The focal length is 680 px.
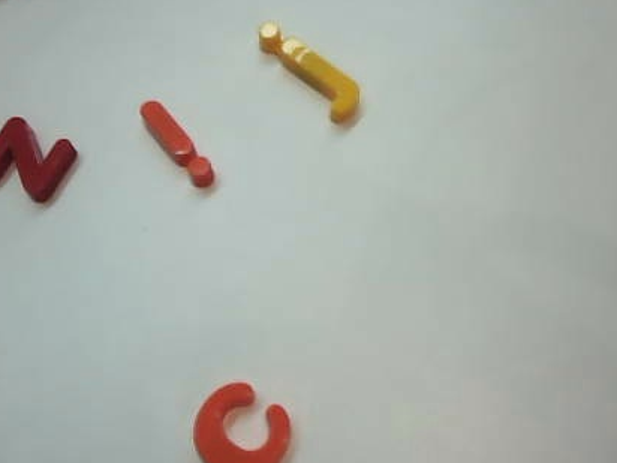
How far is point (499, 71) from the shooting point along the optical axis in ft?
0.709

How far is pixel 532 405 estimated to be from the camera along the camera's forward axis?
6.81 inches

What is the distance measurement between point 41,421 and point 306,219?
0.291 feet

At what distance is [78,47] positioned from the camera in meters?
0.224

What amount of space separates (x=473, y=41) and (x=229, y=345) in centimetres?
12.5

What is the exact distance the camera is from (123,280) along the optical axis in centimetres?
19.0

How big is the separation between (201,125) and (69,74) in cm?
4.8

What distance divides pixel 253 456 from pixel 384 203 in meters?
0.080

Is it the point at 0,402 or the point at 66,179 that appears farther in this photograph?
the point at 66,179

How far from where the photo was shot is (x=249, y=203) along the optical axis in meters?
0.199

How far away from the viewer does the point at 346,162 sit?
20.4 centimetres

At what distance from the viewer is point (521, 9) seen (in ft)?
0.741

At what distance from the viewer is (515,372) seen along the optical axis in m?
0.177

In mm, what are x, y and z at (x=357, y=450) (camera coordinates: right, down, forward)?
(12, 55, 169)

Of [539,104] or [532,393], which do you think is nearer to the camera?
[532,393]

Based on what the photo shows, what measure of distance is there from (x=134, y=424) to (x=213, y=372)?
24 millimetres

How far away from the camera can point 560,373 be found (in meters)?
0.176

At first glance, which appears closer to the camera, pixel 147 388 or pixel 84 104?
pixel 147 388

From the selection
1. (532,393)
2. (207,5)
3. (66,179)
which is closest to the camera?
(532,393)

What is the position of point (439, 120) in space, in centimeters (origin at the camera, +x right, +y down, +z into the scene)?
(4.0, -3.4, 20.9)

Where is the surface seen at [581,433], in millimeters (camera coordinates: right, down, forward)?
(68, 51, 170)

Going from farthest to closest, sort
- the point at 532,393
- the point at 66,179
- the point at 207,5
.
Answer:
the point at 207,5 → the point at 66,179 → the point at 532,393
